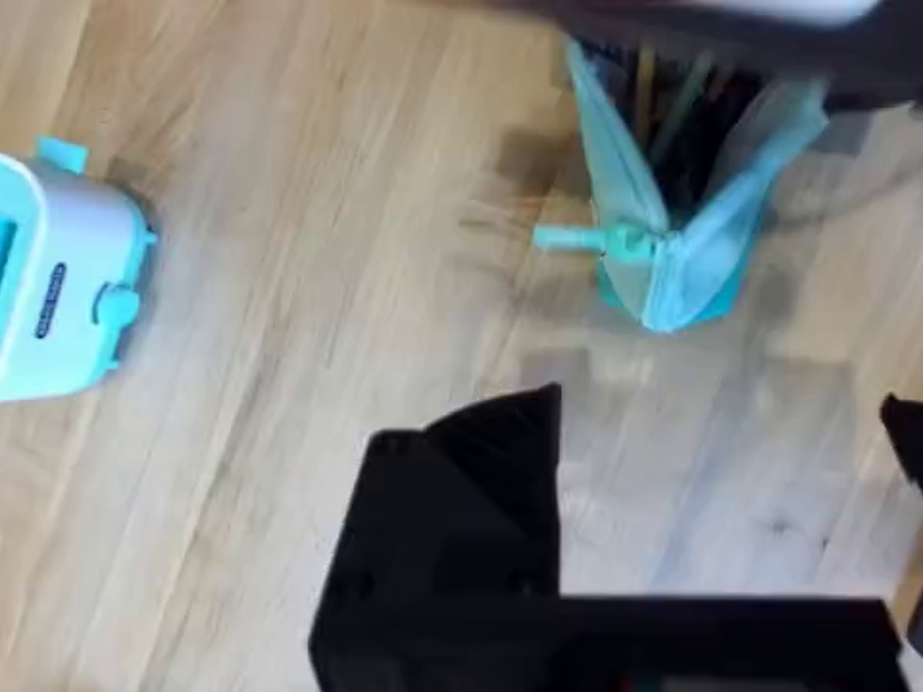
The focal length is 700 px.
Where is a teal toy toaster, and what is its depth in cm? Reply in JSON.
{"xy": [31, 270], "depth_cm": 38.0}
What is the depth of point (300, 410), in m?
0.44
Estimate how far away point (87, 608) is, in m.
0.47
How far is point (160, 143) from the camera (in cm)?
44.6
